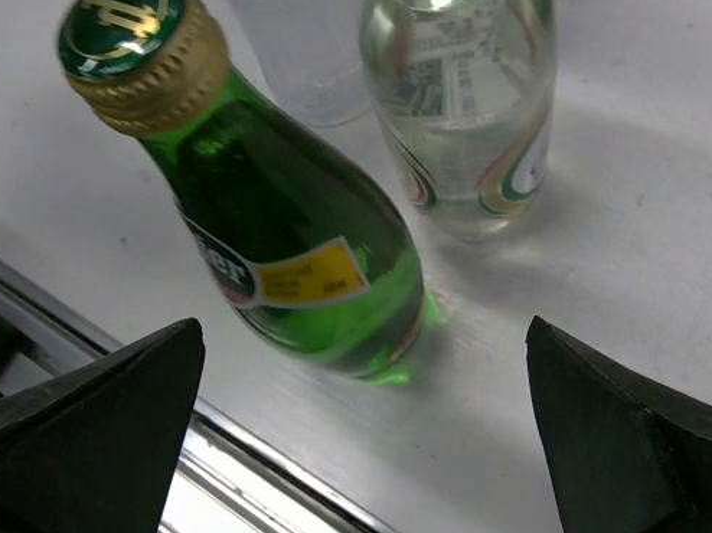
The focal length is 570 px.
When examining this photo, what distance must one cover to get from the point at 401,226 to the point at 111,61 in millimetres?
116

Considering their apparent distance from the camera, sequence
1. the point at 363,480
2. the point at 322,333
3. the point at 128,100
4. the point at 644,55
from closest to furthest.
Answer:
the point at 128,100 → the point at 322,333 → the point at 363,480 → the point at 644,55

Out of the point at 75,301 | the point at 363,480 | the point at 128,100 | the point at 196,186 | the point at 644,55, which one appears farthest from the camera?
the point at 75,301

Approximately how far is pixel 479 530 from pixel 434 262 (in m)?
0.117

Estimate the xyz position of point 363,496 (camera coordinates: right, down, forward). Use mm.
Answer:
(3, 97, 238)

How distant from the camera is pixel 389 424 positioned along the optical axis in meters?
0.246

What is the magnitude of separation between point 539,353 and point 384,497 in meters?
0.128

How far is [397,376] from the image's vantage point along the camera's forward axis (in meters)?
0.252

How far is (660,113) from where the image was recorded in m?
0.268

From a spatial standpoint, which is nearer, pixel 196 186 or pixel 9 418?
pixel 9 418

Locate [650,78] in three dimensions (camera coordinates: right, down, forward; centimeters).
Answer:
(14.8, -9.4, 27.5)

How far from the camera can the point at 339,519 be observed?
0.236 metres

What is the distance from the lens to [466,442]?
0.235m

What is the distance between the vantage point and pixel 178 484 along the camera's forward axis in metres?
0.256

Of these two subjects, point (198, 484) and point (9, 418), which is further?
point (198, 484)

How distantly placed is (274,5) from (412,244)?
117 millimetres

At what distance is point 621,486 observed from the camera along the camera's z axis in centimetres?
9.0

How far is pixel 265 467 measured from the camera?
25.2cm

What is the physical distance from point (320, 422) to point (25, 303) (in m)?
0.185

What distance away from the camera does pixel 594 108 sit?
277 millimetres

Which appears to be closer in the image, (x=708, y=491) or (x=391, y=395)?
(x=708, y=491)

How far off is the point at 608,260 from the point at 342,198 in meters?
0.150

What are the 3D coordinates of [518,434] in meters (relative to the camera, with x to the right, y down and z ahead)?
(0.067, 0.070, 0.232)
